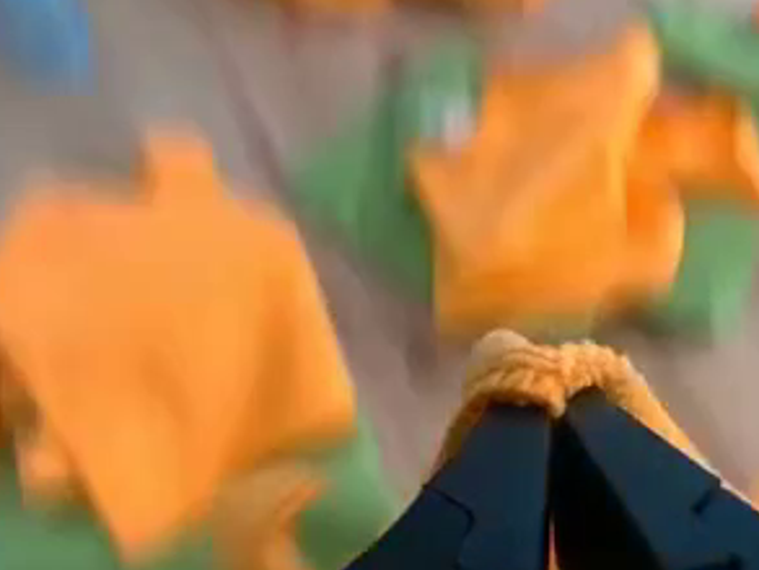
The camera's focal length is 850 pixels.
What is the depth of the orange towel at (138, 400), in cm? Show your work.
Real size ≈ 18.2 cm
Endpoints: (21, 204), (206, 513)
Size in the image = √((206 - 21)² + (513 - 204)²) = 360 px
Depth = focal length · real size / size in the image = 850 · 18.2 / 360 = 43.0 cm
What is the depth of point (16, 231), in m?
0.410
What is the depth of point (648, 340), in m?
0.467
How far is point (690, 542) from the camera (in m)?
0.065
